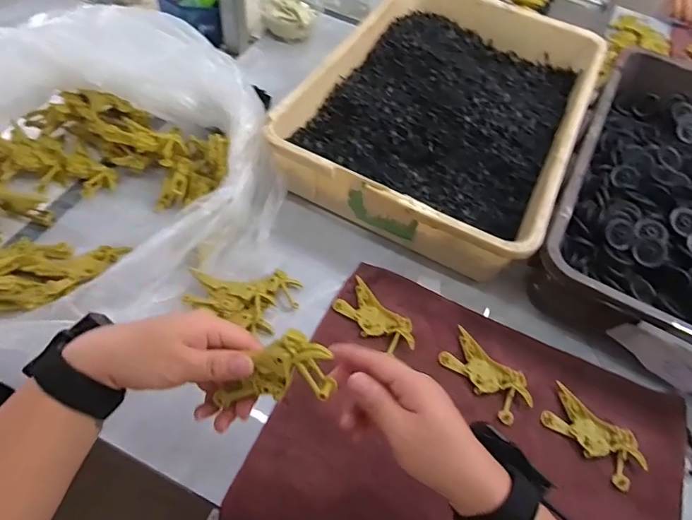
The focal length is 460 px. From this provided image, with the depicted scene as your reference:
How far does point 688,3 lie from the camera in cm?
94.2

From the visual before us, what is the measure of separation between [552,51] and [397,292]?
551 millimetres

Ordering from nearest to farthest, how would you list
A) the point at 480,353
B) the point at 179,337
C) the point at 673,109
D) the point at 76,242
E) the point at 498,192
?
the point at 179,337 < the point at 480,353 < the point at 76,242 < the point at 498,192 < the point at 673,109

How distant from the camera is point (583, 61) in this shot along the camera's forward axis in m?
0.780

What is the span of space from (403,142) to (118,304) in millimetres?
429

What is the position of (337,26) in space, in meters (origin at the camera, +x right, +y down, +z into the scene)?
(-0.017, -0.437, 0.863)

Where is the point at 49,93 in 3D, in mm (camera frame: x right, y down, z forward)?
(-384, -215, 596)

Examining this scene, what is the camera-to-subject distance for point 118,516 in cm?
97.8

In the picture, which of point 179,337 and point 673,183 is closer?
point 179,337

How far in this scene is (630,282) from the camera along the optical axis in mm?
538

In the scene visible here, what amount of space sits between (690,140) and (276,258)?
673 millimetres

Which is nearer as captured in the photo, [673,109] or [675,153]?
[675,153]

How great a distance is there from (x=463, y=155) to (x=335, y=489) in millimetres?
464

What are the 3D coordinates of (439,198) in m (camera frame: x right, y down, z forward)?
(0.128, -0.084, 0.629)

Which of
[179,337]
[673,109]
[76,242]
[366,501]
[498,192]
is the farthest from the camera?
[673,109]

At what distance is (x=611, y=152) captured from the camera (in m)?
0.662

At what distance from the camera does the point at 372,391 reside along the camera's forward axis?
337 mm

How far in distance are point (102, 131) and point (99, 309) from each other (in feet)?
0.839

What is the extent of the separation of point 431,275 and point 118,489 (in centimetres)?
88.0

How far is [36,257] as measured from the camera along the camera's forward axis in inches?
20.41

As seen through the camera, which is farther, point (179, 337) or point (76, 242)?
point (76, 242)

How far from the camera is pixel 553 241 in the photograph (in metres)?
0.507

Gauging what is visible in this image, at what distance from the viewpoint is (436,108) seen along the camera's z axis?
67.0 cm
